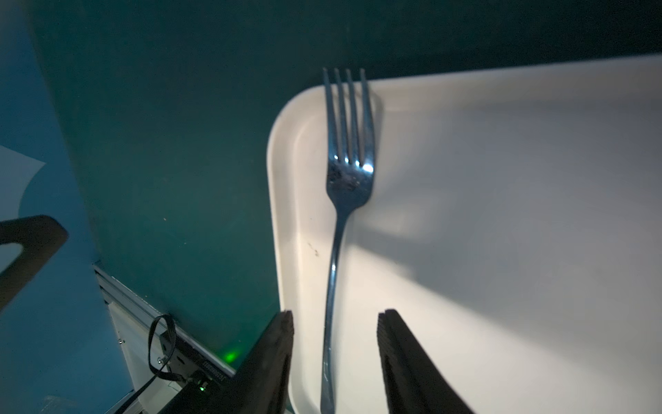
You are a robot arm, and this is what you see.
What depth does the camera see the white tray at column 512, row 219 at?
87 millimetres
